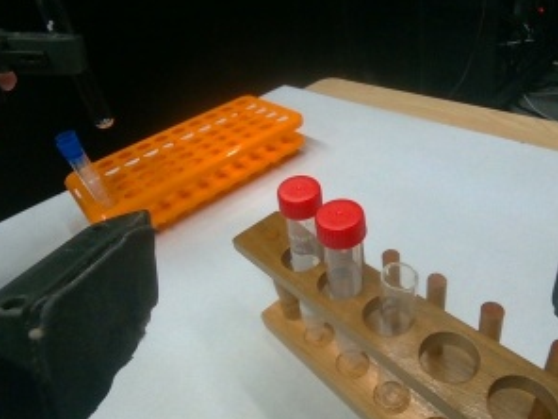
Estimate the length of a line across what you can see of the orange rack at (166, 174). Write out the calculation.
Actual size ~ 23.6 cm
Edge pixels: (85, 214), (299, 117)
Size in the image = sqrt((299 - 85)**2 + (214 - 117)**2) = 235 px
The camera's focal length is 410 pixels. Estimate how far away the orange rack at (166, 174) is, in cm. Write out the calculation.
Depth = focal length * actual size / size in the image = 410 * 23.6 / 235 = 41.2 cm
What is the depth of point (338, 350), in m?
0.24
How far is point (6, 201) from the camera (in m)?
0.85
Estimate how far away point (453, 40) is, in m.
1.48
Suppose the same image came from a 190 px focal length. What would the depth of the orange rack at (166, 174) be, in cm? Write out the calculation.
Depth = focal length * actual size / size in the image = 190 * 23.6 / 235 = 19.1 cm
